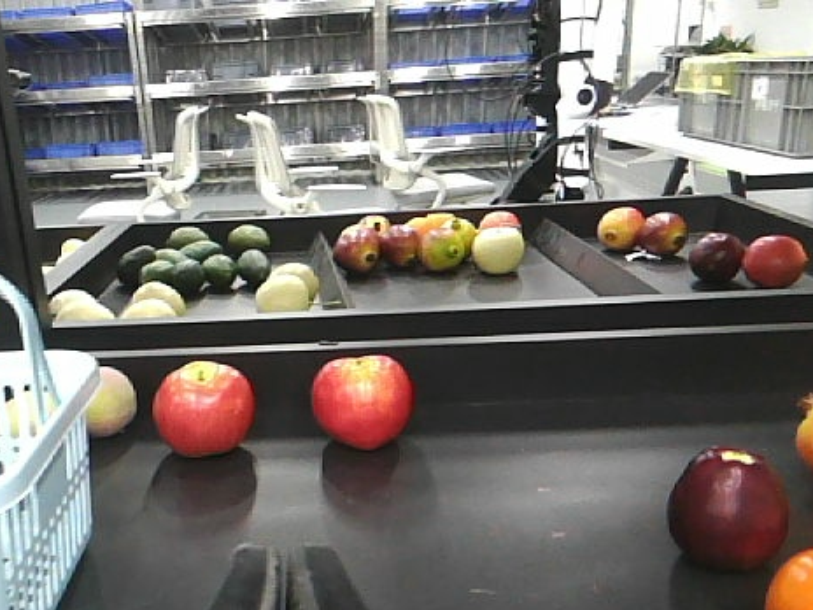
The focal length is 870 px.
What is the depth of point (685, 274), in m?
1.369
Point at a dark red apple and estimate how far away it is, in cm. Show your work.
Pixel: (728, 503)
Edge pixels: (728, 447), (728, 570)
Size in the image = 570 - 447 = 123 px
Real size ≈ 8.4 cm
Distance from the camera = focal length * real size / size in the image = 870 * 8.4 / 123 = 59.4 cm
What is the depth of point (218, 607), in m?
0.096
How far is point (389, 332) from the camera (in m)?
1.034
